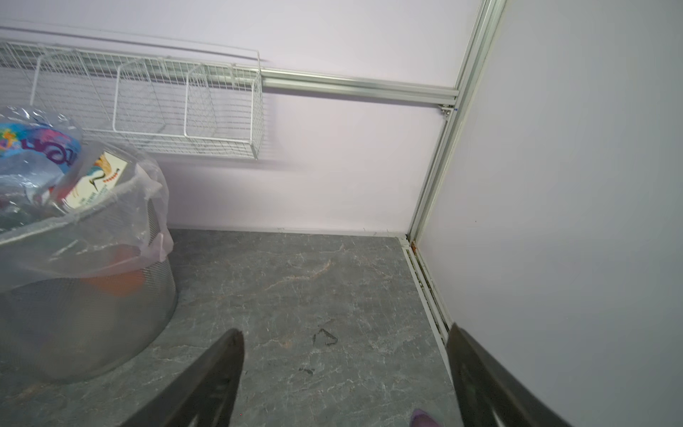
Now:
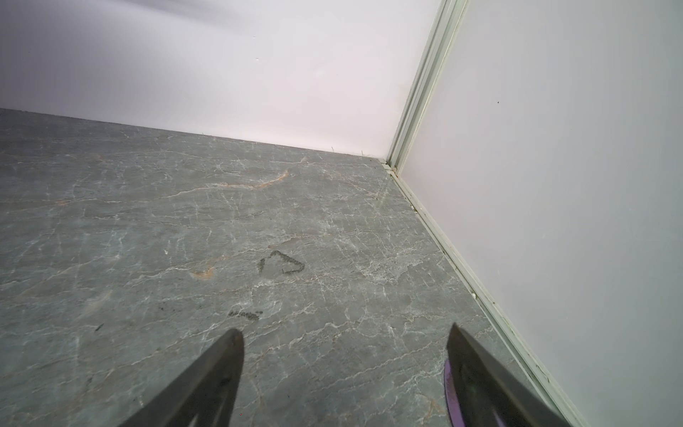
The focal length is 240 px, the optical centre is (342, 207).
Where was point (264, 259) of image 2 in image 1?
[315, 335]
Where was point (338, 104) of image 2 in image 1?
[366, 207]
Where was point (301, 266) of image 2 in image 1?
[335, 340]
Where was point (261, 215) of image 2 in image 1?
[314, 301]
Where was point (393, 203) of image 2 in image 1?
[403, 285]
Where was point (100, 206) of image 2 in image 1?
[235, 299]
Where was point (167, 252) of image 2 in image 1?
[268, 329]
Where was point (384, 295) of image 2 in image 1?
[383, 362]
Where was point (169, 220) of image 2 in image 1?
[267, 307]
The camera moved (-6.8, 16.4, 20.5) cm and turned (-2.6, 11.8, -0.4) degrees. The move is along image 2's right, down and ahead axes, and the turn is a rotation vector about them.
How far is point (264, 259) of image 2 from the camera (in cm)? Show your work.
Match in image 1: (315, 335)
Lens distortion: small, but non-square pixels can throw off triangulation
Estimated depth ≈ 26.9 cm
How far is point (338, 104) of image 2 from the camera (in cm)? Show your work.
Match in image 1: (366, 207)
Lens distortion: small, but non-square pixels can throw off triangulation
Estimated depth ≈ 49.4 cm
